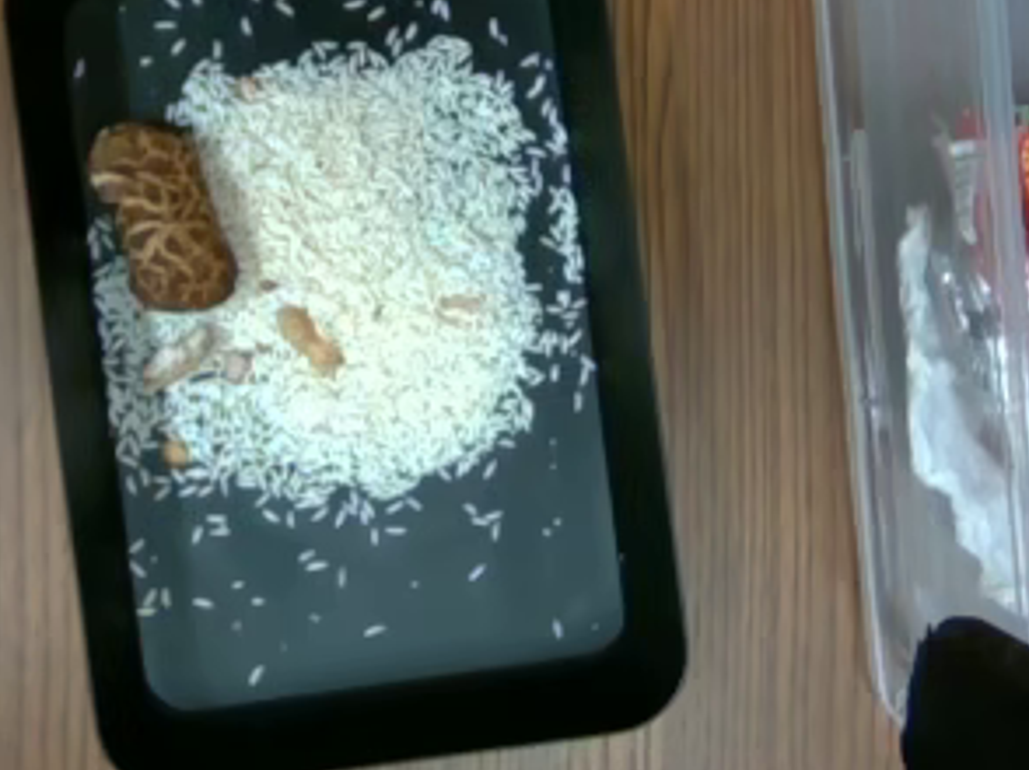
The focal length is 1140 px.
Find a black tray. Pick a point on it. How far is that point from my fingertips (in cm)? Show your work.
Where the fingertips would meet: pixel (360, 664), depth ≈ 9.5 cm
Black tray: pixel (526, 649), depth ≈ 39.4 cm
Forward = object depth − fingertip depth = 39.4 − 9.5 = 29.9 cm
Right of the fingertips ≈ 5.5 cm
Down from the fingertips ≈ 10.1 cm
Total distance = √(forward² + right² + down²) = √(29.9² + 5.5² + 10.1²) = 32.0 cm
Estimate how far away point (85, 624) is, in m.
0.380
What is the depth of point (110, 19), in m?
0.387
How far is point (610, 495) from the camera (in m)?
0.396
